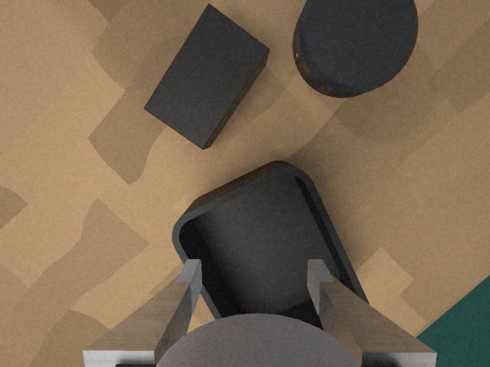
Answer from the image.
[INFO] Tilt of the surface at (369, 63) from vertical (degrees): 90°
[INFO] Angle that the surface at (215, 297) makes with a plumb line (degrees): 1°
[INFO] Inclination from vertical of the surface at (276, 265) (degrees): 90°
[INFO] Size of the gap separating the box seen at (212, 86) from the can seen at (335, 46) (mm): 23 mm
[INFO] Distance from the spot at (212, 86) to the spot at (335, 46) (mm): 92 mm
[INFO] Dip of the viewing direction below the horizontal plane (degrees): 81°
